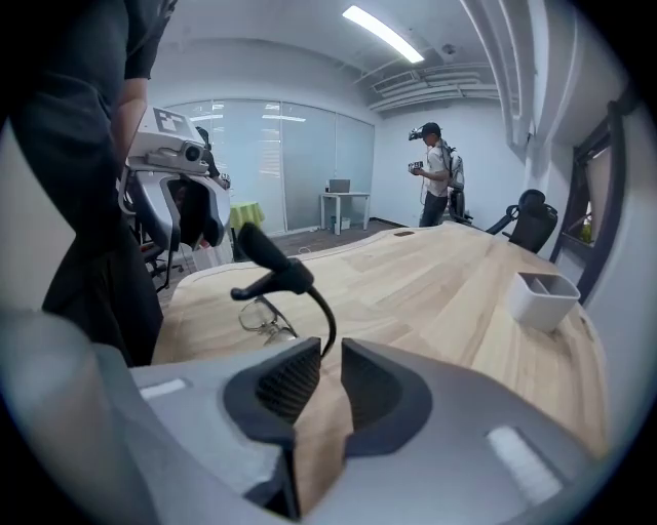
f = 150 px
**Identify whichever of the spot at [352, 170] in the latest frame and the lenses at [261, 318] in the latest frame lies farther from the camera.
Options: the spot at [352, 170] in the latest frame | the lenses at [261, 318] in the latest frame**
the spot at [352, 170] in the latest frame

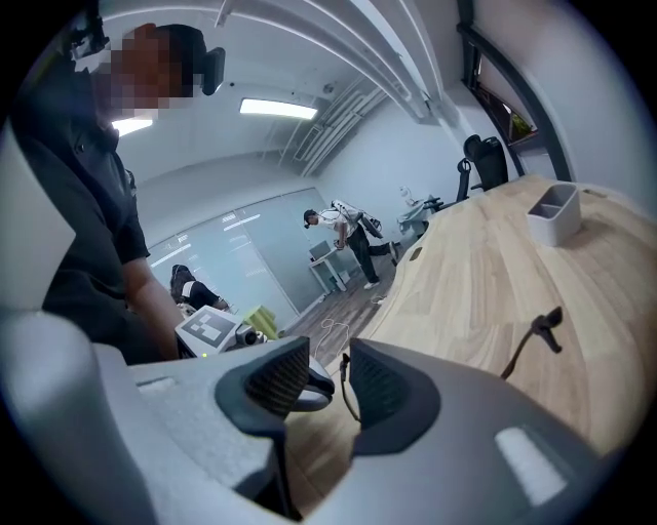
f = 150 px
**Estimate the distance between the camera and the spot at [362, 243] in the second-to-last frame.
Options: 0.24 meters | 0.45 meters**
0.45 meters

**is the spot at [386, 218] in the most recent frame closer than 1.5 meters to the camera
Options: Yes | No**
No

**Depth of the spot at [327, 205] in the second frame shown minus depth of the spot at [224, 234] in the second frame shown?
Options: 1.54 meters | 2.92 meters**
1.54 meters

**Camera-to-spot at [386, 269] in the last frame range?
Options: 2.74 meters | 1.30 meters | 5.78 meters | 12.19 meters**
2.74 meters

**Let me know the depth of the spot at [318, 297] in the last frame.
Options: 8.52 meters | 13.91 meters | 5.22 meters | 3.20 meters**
3.20 meters

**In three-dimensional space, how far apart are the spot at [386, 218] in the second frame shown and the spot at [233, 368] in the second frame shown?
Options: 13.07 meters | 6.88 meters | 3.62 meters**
3.62 meters

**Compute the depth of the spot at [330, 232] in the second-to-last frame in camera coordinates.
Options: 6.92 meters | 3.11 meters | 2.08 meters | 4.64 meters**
3.11 meters

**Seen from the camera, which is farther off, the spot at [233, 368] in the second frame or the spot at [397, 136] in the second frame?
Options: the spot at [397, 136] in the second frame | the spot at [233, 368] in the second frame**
the spot at [397, 136] in the second frame

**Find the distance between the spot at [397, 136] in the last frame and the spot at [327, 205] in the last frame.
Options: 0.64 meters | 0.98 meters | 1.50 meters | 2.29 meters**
2.29 meters

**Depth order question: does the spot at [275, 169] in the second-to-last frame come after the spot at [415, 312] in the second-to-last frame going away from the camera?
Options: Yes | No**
Yes

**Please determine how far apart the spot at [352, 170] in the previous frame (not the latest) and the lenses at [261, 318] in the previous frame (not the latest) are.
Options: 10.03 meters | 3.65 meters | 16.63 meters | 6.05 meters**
3.65 meters

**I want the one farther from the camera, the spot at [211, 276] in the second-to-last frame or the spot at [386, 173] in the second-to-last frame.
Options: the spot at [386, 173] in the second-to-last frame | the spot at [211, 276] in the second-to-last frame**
the spot at [386, 173] in the second-to-last frame

